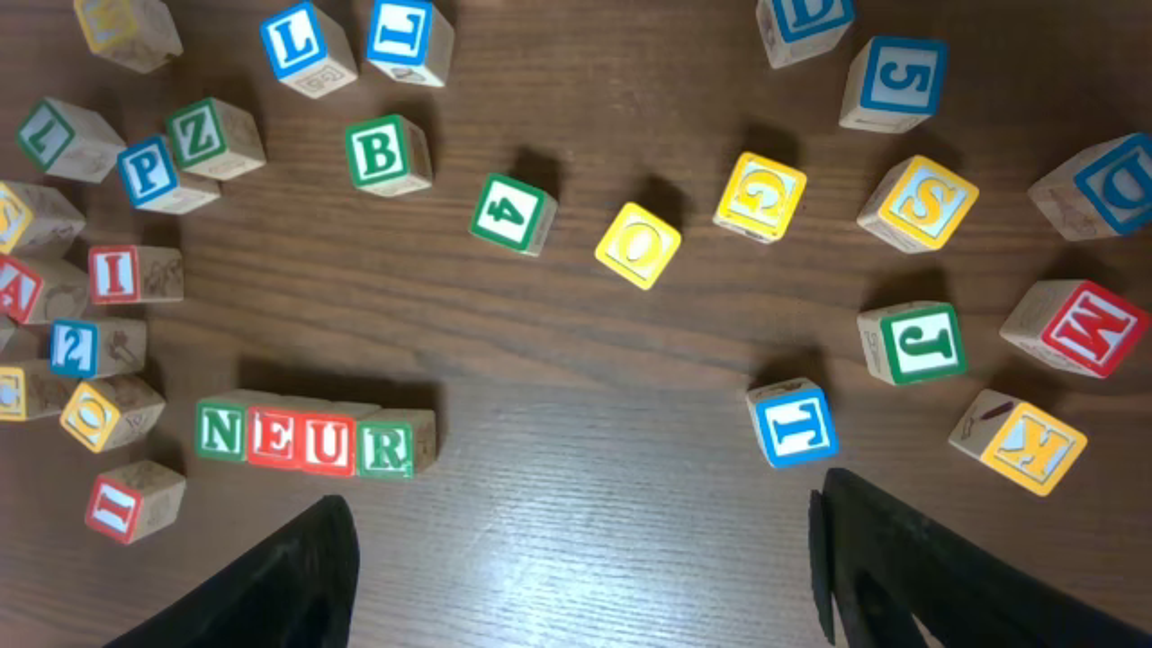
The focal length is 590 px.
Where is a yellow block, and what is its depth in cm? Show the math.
Pixel: (929, 200)
Edges: (908, 234), (949, 171)
Apparent span = sqrt((949 - 908)^2 + (234 - 171)^2) = 75 px
Real span: about 3.0 cm
Distance from the camera = focal length * real span / apparent span = 590 * 3.0 / 75 = 23.6 cm
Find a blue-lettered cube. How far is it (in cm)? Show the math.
Pixel: (794, 423)
Edges: (783, 384), (802, 460)
Apparent span = sqrt((802 - 783)^2 + (460 - 384)^2) = 78 px
Real span: about 3.4 cm
Distance from the camera = focal length * real span / apparent span = 590 * 3.4 / 78 = 25.7 cm
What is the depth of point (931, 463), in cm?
27.3
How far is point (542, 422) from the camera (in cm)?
30.4
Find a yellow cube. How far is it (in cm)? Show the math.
Pixel: (638, 245)
Edges: (619, 274), (656, 218)
Apparent span = sqrt((656 - 619)^2 + (274 - 218)^2) = 67 px
Real span: about 3.0 cm
Distance from the camera = focal length * real span / apparent span = 590 * 3.0 / 67 = 26.4 cm
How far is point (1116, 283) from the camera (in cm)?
25.6
